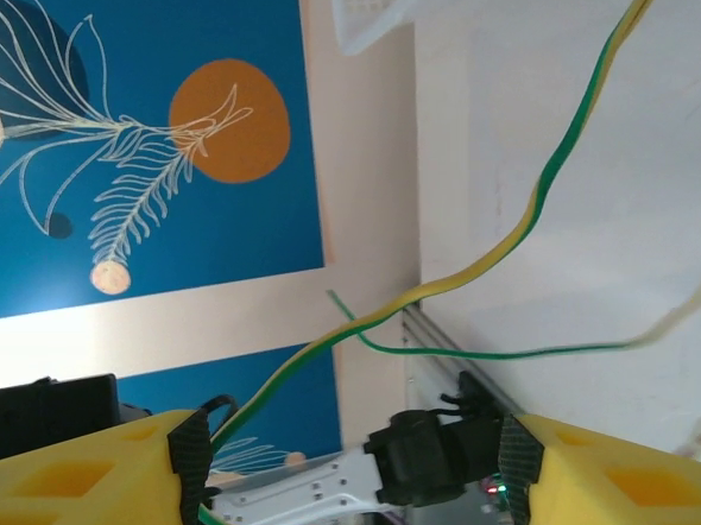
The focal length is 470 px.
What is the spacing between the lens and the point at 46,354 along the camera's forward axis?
2.155 ft

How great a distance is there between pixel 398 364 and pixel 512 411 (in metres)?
0.348

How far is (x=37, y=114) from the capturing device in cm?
57.2

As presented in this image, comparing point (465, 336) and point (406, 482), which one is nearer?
point (406, 482)

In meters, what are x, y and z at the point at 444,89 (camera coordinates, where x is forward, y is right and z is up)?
(0.528, 0.107, 0.196)

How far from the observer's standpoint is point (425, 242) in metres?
0.652

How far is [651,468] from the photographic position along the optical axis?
0.070 meters

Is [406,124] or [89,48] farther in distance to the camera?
[406,124]

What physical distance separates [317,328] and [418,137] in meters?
0.333

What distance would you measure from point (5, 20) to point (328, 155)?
41.2 centimetres

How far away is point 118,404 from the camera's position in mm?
168

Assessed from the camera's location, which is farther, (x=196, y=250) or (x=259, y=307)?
(x=259, y=307)

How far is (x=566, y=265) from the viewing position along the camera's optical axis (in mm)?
377

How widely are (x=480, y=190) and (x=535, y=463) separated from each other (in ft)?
1.427

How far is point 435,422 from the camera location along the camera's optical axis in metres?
0.467

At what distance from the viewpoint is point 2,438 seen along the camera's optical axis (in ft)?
0.520

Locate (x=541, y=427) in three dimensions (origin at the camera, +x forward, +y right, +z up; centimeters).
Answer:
(8.2, 3.4, -2.9)
